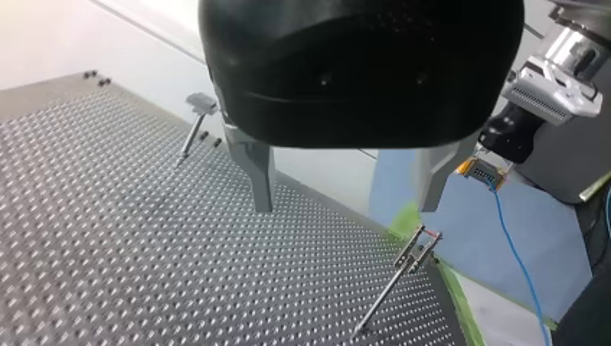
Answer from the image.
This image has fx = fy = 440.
<question>Is pixel [559, 221] in excess of 0.62 m from the lens?</question>
<answer>yes</answer>
<question>What's the distance from my viewpoint to pixel [173, 87] (metres)?</question>
<answer>1.331 m</answer>
<question>the depth at pixel [108, 123] (metres)?</question>
<answer>0.719 m</answer>
<question>I need the actual distance from pixel [108, 123] to pixel [173, 87], not the on-screen one. Answer in metres.</question>
<answer>0.649 m</answer>
<question>How far into the scene is pixel [247, 209], counting from the camera (metres)?</question>
<answer>0.707 m</answer>
<question>distance camera pixel [323, 215]
Answer in metres.</question>
<answer>0.846 m</answer>
